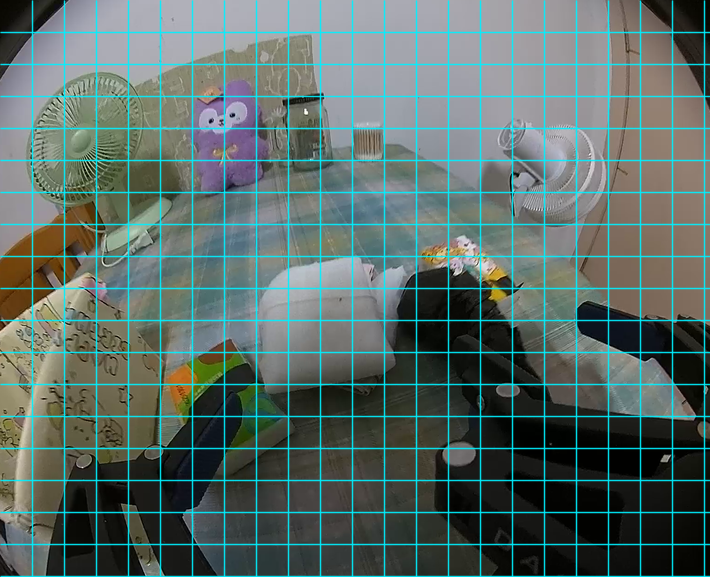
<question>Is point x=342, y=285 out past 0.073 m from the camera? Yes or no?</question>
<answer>Yes.</answer>
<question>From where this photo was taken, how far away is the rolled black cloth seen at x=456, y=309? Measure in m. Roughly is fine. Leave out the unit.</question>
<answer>0.16</answer>
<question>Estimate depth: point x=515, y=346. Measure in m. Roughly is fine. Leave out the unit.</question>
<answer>0.13</answer>
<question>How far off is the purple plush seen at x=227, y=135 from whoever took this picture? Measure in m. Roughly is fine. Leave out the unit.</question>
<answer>0.41</answer>
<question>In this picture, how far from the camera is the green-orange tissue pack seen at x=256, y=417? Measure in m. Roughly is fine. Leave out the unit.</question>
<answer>0.13</answer>
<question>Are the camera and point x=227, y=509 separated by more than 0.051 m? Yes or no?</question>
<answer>Yes.</answer>
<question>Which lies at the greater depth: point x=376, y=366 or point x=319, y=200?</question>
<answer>point x=319, y=200</answer>
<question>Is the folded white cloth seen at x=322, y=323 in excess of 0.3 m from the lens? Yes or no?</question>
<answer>No.</answer>
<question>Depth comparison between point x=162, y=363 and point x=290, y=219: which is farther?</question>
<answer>point x=290, y=219</answer>
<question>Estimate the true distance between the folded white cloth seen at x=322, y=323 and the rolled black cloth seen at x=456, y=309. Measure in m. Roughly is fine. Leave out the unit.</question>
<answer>0.08</answer>
